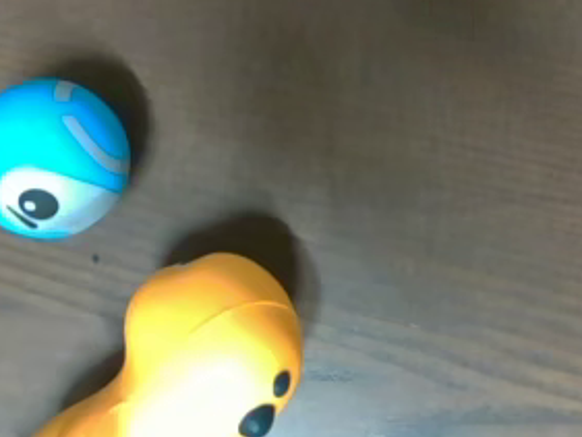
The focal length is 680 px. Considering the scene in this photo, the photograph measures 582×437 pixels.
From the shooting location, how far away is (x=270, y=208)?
0.280m

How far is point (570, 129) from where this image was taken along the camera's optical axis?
278 mm

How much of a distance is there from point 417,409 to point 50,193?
167 mm

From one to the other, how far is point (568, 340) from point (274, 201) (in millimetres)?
134

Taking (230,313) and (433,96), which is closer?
(230,313)

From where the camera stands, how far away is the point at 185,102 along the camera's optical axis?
0.923ft

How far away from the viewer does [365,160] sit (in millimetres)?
280

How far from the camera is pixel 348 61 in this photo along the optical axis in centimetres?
28.0

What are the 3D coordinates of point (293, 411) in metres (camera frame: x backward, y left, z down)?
(-0.280, -0.001, 0.079)

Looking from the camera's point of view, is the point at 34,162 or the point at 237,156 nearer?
the point at 34,162

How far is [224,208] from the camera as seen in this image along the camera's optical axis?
28.1 centimetres

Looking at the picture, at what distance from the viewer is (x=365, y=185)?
0.280 m

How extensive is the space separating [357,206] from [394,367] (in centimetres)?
6.8

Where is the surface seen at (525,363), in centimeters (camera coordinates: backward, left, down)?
(-27.8, -9.6, 5.9)

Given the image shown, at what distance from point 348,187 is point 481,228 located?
57 mm

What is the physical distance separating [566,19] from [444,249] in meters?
0.110

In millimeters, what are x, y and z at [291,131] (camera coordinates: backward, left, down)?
(-280, 0, -36)

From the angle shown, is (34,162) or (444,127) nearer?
(34,162)

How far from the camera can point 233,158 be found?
0.281 m

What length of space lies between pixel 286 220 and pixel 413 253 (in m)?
0.054

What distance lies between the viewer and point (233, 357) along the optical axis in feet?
0.704
